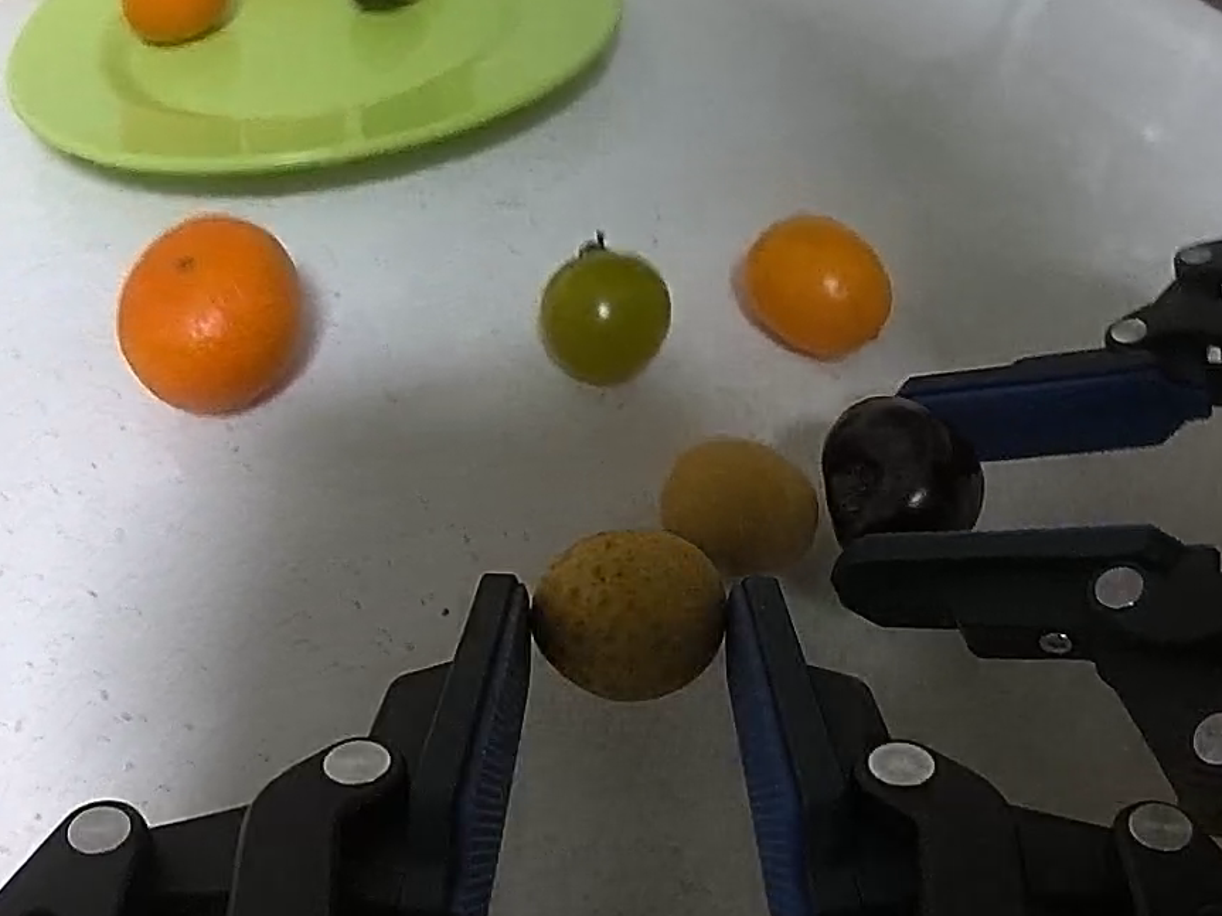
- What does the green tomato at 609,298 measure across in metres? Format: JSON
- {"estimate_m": 0.029}
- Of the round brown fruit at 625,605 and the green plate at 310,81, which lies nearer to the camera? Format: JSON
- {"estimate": "round brown fruit"}
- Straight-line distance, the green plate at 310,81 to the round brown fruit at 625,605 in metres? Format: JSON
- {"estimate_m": 0.209}
